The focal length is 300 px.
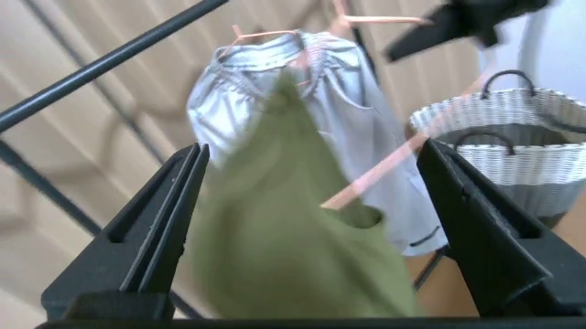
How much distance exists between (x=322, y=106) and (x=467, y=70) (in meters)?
1.060

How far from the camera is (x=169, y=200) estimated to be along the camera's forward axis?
4.52 inches

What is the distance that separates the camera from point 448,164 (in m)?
0.140

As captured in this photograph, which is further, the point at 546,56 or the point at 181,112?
the point at 546,56

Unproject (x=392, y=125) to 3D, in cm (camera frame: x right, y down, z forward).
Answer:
(22.6, -8.3, 65.8)

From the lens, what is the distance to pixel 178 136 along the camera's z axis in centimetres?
73.6

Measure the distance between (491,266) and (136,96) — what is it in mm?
697

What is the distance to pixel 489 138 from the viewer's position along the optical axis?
0.845 meters

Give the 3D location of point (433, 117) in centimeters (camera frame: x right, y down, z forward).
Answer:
(56.0, -17.9, 116.4)

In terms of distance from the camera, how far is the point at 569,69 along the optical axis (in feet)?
3.913

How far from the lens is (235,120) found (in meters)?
0.690

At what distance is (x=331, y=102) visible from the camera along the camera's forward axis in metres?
0.632

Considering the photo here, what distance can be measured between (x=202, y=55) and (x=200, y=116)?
5.76 inches

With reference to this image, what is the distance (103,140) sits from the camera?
2.150 feet

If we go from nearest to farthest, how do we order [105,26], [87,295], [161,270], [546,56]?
[87,295] → [161,270] → [105,26] → [546,56]

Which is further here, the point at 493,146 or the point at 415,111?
the point at 415,111

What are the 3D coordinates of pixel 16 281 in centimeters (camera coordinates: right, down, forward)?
(-55.0, 24.0, 60.7)

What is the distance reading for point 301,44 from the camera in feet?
1.921

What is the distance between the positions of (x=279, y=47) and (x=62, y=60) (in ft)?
1.340

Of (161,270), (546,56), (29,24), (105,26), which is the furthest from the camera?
(546,56)

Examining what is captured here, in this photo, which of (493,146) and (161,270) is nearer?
(161,270)

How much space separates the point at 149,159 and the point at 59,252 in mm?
301

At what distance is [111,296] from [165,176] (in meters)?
0.057
